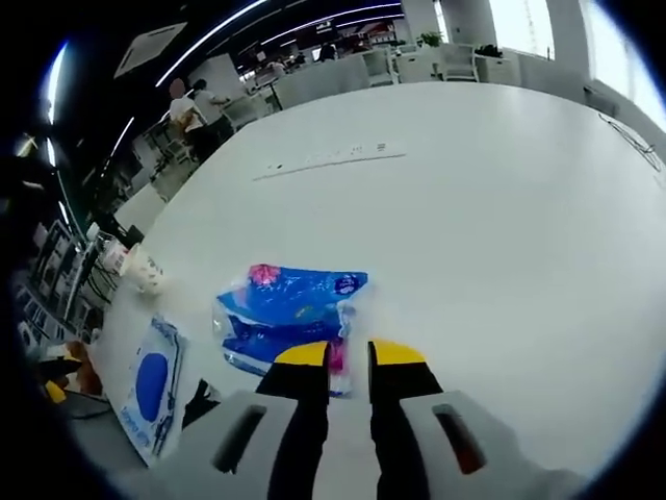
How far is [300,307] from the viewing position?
0.578ft

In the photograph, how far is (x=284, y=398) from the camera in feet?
0.19

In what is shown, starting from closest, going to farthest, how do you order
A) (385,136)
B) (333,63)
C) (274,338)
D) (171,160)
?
(274,338), (385,136), (333,63), (171,160)

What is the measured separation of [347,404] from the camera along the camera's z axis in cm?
13.3

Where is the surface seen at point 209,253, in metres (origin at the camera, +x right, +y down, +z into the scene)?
(-0.211, 0.015, 0.303)

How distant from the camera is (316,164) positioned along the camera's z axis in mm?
372

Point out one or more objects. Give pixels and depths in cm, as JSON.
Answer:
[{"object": "small blue packet", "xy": [289, 316], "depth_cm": 17.1}]

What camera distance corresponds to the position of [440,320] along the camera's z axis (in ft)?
0.51

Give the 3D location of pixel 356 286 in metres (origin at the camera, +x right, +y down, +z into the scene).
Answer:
(0.011, 0.035, 0.181)

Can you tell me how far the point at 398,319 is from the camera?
0.550ft

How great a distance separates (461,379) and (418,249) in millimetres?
126

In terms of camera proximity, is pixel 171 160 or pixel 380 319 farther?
pixel 171 160

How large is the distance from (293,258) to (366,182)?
0.470ft

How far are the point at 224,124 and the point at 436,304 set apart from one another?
12.209 ft

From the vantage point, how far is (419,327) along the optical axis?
6.22 inches

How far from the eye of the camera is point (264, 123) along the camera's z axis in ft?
2.56

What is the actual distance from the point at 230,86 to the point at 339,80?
3559mm

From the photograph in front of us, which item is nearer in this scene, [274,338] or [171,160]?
[274,338]
